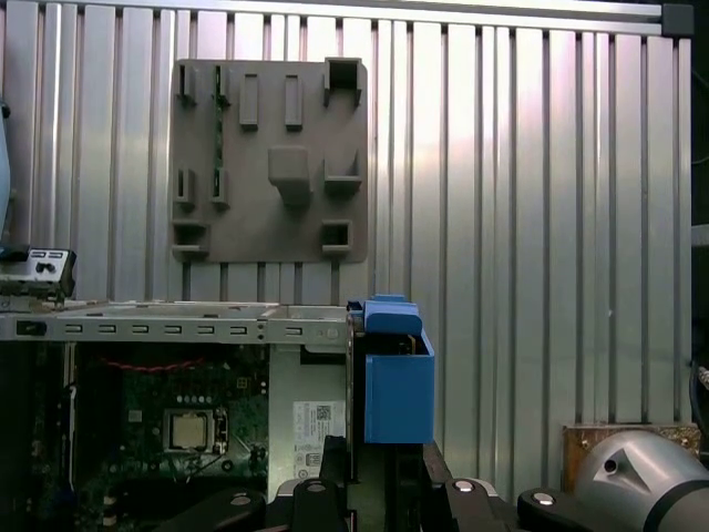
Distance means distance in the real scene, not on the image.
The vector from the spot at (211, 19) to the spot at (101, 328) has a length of 36.1 centimetres.
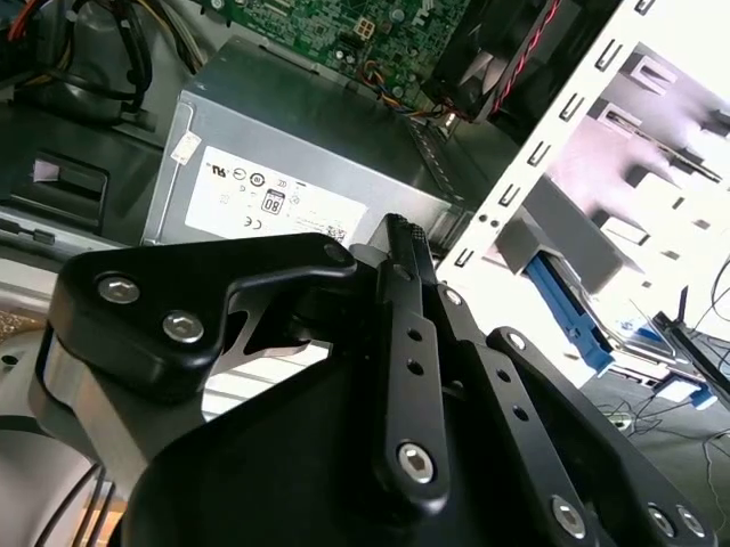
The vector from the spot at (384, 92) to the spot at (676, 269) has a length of 37.8 centimetres.
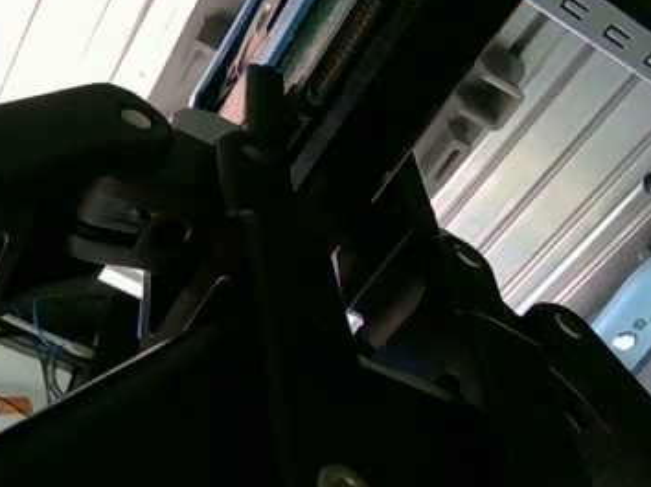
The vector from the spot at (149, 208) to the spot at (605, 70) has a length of 44.8 centimetres.
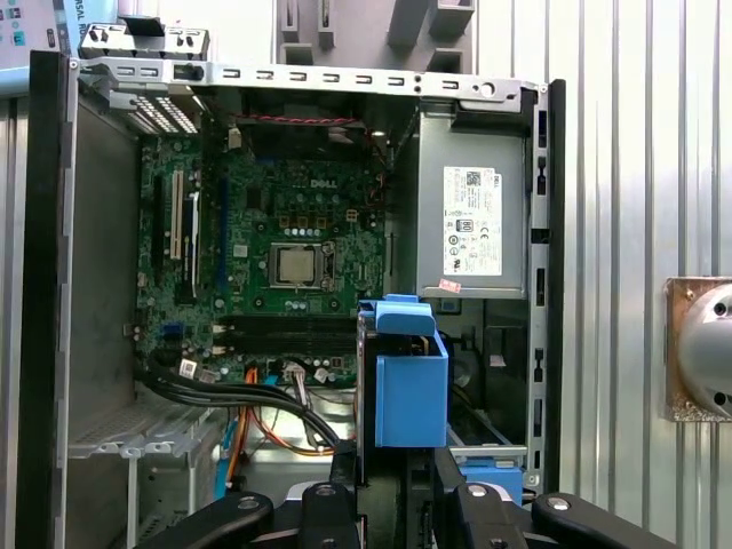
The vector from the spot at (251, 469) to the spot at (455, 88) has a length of 40.4 centimetres.
